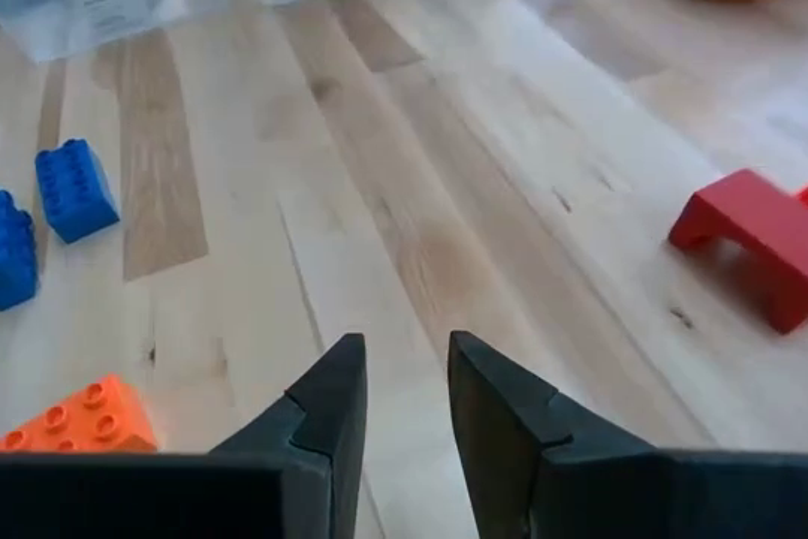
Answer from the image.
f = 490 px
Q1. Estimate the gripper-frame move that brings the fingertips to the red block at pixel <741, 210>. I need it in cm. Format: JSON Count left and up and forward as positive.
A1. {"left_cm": -14.4, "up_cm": 1.1, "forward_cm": 9.6}

